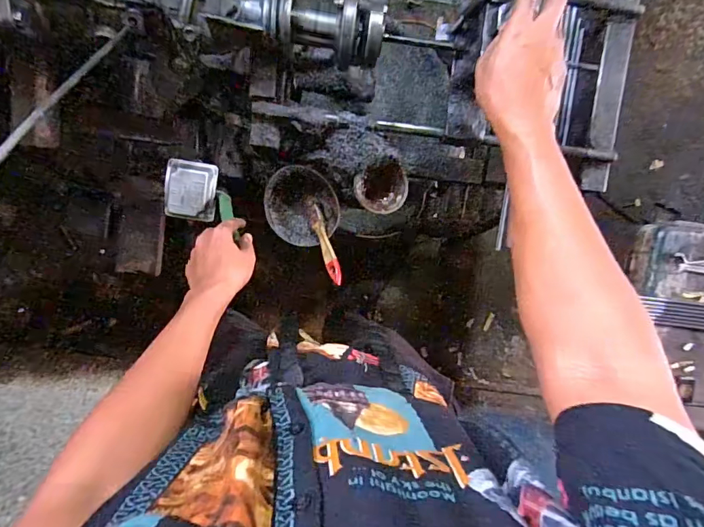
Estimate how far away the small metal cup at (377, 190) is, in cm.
68.4
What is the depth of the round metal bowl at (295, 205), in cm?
72.4
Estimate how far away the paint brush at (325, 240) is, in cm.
69.6
